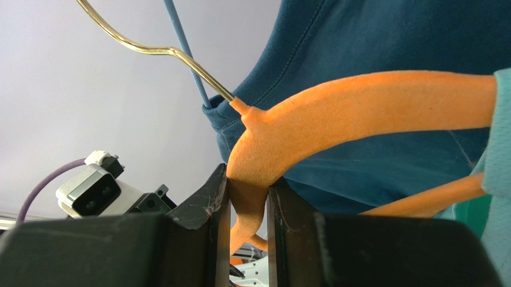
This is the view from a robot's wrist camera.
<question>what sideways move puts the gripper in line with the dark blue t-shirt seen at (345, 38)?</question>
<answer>Just about 44mm to the right.</answer>
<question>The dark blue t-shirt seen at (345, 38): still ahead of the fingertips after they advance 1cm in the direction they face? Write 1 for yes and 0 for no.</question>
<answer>1</answer>
